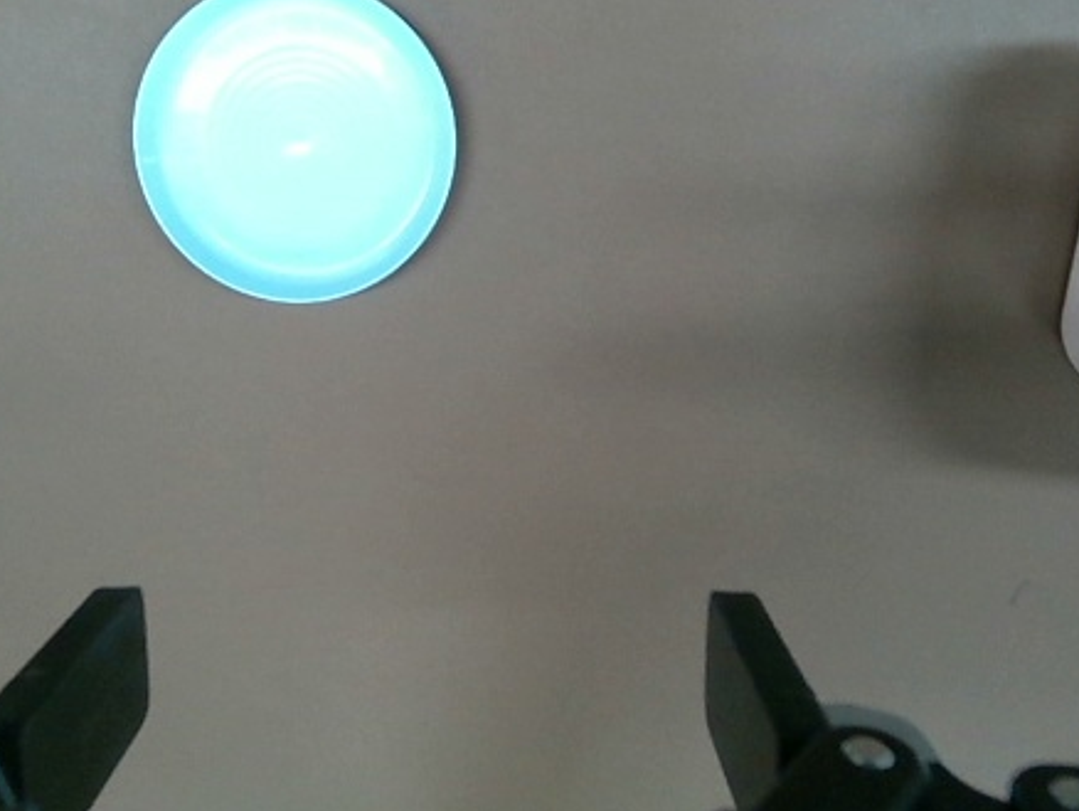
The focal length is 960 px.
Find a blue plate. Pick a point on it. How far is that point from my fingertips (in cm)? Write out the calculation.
Where the fingertips would meet: at (425, 645), depth ≈ 16.4 cm
Blue plate: at (291, 139), depth ≈ 55.5 cm
Ahead = object depth − fingertip depth = 55.5 − 16.4 = 39.1 cm
Right of the fingertips ≈ -10.2 cm
Down from the fingertips ≈ -14.6 cm
Total distance = √(ahead² + right² + down²) = √(39.1² + (-10.2)² + (-14.6)²) = 43.0 cm
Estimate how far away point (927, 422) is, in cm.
58.6
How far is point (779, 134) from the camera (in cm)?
55.6
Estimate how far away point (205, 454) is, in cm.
59.9
